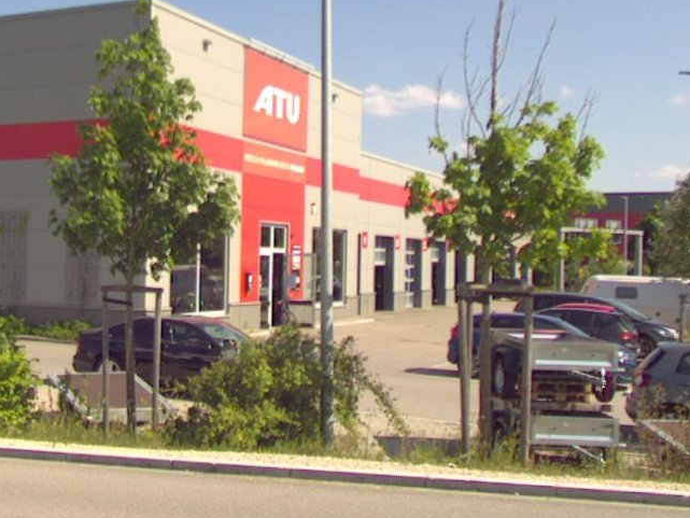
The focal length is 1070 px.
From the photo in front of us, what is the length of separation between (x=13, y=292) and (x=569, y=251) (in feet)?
70.5

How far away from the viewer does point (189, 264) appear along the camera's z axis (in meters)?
13.1

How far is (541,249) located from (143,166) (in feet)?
15.9

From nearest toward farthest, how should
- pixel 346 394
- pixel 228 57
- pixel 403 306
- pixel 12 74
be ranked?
pixel 346 394 < pixel 12 74 < pixel 228 57 < pixel 403 306

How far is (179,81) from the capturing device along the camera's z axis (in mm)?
13926

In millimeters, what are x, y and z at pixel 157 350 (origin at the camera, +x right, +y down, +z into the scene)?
(-2304, 1101, 13150)

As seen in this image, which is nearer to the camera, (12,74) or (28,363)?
(28,363)

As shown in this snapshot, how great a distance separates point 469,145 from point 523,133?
1.86 ft

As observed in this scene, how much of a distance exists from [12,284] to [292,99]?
12659 millimetres

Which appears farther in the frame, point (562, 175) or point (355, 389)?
point (355, 389)

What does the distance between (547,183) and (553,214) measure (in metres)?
0.36

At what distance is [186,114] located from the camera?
498 inches

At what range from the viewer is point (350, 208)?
4397 centimetres

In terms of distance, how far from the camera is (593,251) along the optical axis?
11419mm

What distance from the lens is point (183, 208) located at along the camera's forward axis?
43.4ft

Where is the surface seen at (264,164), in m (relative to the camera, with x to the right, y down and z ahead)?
(-2.67, -3.02, 35.64)

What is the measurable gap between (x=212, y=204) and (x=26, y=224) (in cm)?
1842

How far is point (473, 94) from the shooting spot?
457 inches

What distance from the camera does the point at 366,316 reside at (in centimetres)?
4916

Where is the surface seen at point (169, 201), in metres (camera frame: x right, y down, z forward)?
(-2.11, -0.68, 12.92)

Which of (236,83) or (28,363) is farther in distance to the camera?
(236,83)

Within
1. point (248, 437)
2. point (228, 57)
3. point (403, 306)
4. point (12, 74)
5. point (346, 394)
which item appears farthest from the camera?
point (403, 306)

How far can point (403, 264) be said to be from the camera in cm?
5479
